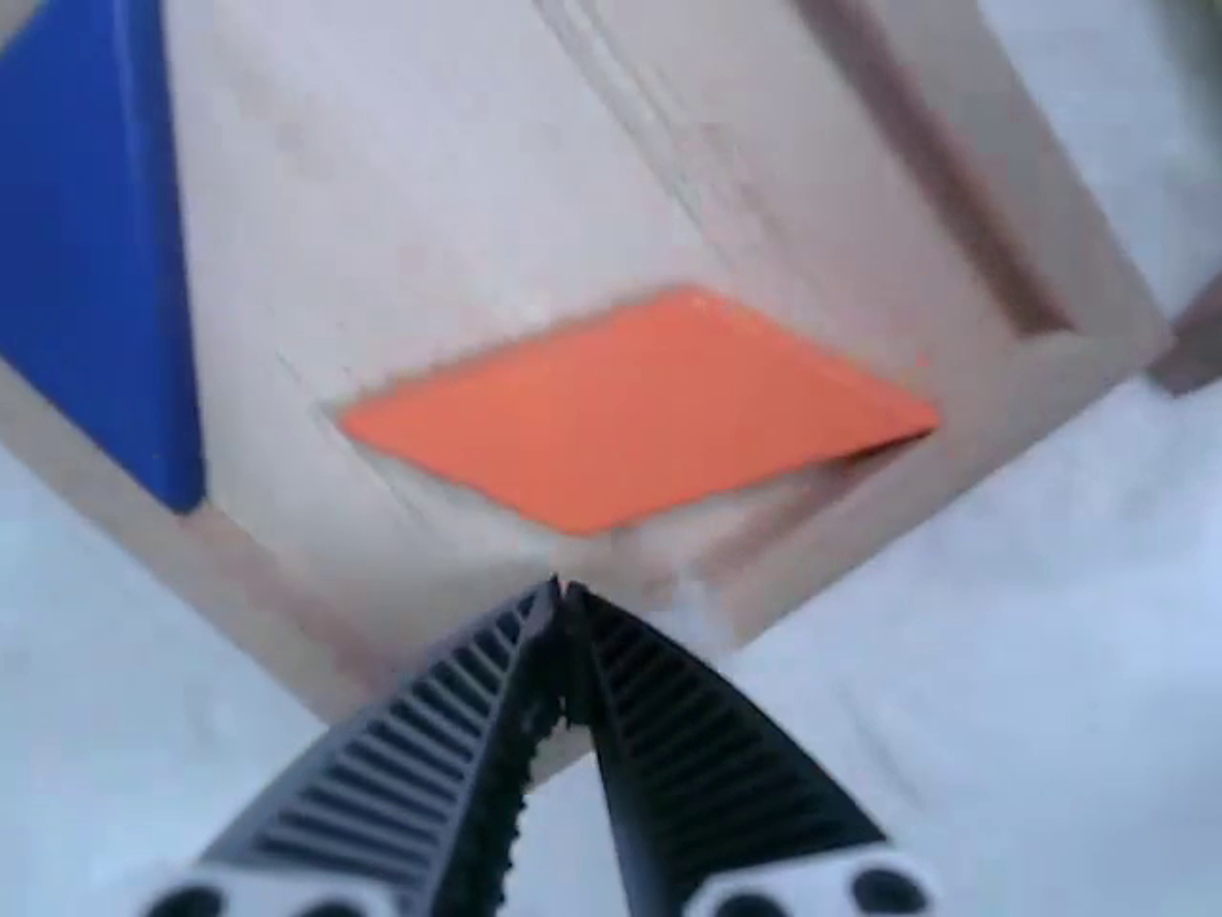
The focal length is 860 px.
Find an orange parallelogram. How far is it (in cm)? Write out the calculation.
Pixel: (640, 404)
Endpoints: (605, 310), (665, 509)
Span in pixels = √((665 − 605)² + (509 − 310)²) = 208 px
Real span ≈ 3.0 cm
Distance from the camera = focal length × real span / span in pixels = 860 × 3.0 / 208 = 12.4 cm
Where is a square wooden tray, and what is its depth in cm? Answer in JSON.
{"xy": [955, 170], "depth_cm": 10.8}
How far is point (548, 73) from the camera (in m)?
0.105
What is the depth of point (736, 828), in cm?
8.6
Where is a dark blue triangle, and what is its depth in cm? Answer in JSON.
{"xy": [94, 232], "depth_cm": 11.0}
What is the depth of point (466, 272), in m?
0.115
